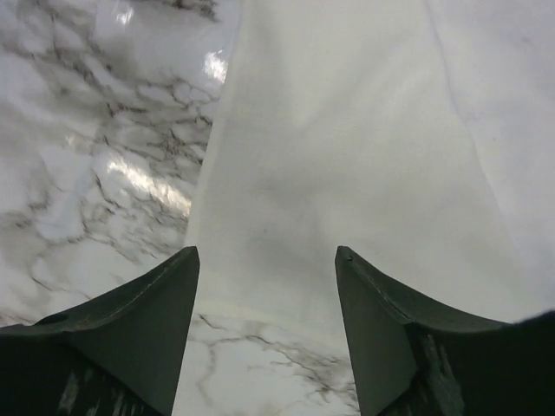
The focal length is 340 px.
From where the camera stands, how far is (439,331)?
54 millimetres

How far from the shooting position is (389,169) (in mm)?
221

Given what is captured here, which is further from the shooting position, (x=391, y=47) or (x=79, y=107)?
(x=79, y=107)

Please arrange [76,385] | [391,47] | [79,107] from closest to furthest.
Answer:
1. [76,385]
2. [391,47]
3. [79,107]

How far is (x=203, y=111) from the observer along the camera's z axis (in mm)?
224

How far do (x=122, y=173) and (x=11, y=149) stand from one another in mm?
83

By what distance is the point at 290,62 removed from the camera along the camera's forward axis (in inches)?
8.39

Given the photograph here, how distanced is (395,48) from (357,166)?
0.246 feet

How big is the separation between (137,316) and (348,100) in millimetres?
179

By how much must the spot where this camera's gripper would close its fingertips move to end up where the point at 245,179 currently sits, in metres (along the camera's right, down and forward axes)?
(-0.017, -0.040, 0.082)

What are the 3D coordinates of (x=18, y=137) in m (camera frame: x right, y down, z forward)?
(-0.184, -0.051, 0.237)

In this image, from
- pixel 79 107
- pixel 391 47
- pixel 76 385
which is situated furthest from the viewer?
pixel 79 107

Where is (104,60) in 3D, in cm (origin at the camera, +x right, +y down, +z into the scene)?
(-11.6, -9.9, 22.2)

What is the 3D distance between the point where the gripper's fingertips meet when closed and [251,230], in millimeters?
90

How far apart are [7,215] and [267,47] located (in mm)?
225

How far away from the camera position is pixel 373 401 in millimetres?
92

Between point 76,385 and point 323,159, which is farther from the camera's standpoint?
point 323,159

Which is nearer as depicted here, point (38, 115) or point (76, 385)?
point (76, 385)

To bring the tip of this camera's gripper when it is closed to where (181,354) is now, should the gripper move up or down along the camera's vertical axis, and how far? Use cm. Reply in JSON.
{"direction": "down", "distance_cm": 3.2}

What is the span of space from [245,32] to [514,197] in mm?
201

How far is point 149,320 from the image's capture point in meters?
0.094

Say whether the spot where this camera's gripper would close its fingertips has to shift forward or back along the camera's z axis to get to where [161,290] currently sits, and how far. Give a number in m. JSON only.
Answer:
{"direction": "back", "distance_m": 0.046}

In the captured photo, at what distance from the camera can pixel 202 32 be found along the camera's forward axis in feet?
0.702

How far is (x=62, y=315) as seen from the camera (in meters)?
0.079

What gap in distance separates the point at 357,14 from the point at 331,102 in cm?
5.3

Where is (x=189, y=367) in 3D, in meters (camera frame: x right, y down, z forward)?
(-0.070, 0.123, 0.264)

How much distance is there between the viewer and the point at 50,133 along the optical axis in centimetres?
23.5
